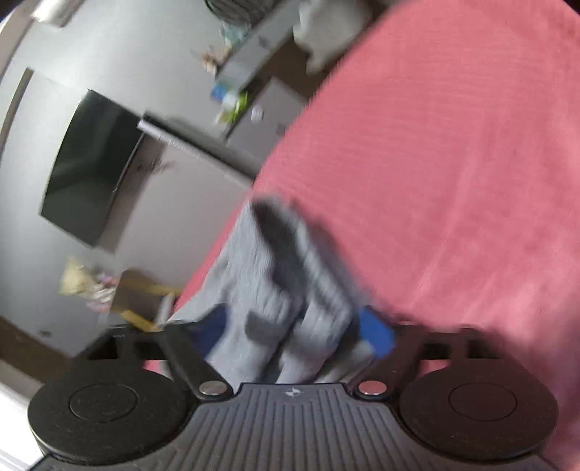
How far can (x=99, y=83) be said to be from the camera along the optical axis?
1.197 m

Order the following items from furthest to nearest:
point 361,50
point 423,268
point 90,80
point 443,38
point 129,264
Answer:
point 129,264 > point 90,80 > point 361,50 > point 443,38 > point 423,268

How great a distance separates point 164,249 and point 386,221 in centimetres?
200.0

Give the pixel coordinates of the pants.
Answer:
[282, 286]

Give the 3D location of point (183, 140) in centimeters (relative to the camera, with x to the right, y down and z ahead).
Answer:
(-63.3, -62.2, 138.0)

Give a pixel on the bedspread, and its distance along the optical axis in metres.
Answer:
(453,181), 0.175 metres

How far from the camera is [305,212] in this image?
34.1 centimetres

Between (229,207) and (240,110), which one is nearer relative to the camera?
(240,110)

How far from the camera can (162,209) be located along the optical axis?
1789 millimetres

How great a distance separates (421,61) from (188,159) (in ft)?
5.703

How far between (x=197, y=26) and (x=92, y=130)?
0.976 metres

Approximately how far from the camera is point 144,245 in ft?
6.038

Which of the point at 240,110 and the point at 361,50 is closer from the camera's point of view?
the point at 361,50

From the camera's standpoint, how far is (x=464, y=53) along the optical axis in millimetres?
206

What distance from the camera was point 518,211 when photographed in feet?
0.405

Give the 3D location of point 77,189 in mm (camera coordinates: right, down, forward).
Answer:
(-1521, -411, 1422)

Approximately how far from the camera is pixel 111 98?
4.182ft

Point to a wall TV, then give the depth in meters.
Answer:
(90, 170), 1.417 meters

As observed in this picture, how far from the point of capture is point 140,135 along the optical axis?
145.4 centimetres

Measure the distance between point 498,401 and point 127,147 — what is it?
1.955m
